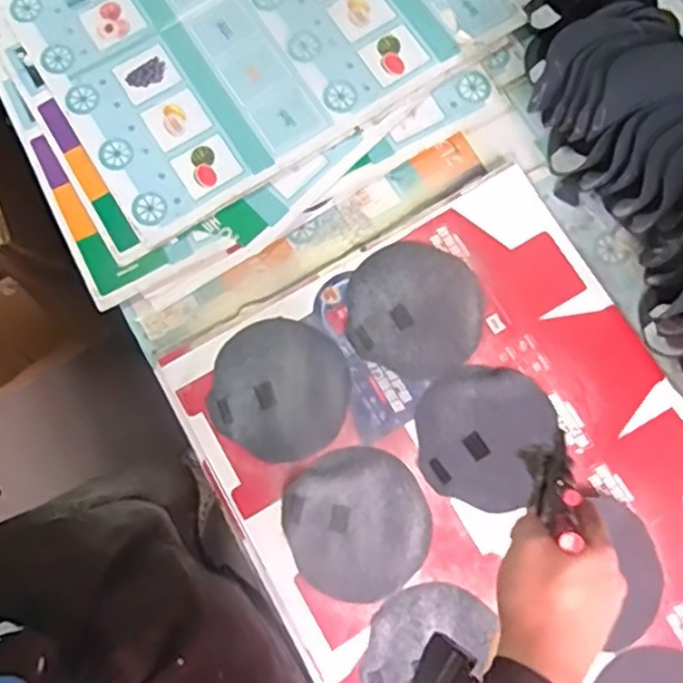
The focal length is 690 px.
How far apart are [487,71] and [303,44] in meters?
0.224

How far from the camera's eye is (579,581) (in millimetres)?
472

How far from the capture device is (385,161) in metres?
0.805

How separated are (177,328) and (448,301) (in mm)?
302

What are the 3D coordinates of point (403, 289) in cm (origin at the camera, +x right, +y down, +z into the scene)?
(6.8, -5.9, 77.6)

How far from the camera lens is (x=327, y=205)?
0.794 meters

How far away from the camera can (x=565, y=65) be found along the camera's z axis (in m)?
0.733

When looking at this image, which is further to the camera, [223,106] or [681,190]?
[223,106]

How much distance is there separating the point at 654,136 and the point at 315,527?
52.7 cm

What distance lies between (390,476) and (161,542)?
0.860 feet

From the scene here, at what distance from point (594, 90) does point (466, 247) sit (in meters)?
0.207

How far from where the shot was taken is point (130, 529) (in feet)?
1.804

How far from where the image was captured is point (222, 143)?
79.3cm

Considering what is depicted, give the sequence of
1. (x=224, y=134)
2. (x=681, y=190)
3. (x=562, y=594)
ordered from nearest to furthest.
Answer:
(x=562, y=594) → (x=681, y=190) → (x=224, y=134)

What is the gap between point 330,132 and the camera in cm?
80.6

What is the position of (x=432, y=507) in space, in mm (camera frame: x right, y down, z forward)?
(91, 169, 736)

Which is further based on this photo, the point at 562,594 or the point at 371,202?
the point at 371,202

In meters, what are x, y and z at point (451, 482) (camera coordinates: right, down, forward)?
(0.112, 0.145, 0.745)

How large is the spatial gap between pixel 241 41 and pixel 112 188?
0.805 ft

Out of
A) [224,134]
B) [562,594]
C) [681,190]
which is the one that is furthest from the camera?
[224,134]

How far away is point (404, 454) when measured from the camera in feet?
2.430

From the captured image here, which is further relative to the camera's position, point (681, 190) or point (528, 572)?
point (681, 190)

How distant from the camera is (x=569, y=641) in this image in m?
0.461
